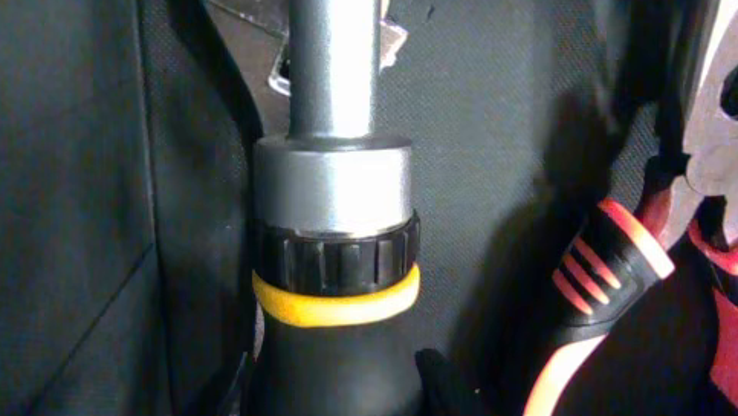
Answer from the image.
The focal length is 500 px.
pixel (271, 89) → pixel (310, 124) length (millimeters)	39
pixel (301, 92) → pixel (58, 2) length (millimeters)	40
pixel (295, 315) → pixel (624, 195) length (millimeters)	98
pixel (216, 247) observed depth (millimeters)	126
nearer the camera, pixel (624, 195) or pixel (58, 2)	pixel (58, 2)
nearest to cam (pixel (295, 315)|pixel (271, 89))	pixel (295, 315)
